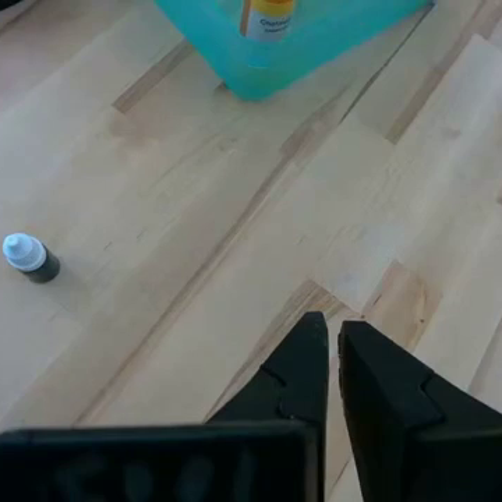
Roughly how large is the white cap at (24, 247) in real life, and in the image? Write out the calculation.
True size ≈ 2.0 cm
Edges: (24, 234), (24, 271)
Size in the image = 271 − 234 = 37 px
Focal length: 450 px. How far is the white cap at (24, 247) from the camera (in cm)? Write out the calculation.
Depth = focal length × true size / size in the image = 450 × 2.0 / 37 = 24.3 cm
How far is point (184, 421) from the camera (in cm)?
25.5
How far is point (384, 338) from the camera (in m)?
0.091
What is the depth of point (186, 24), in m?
0.321
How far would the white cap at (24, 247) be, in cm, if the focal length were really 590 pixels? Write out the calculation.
Depth = focal length × true size / size in the image = 590 × 2.0 / 37 = 31.9 cm
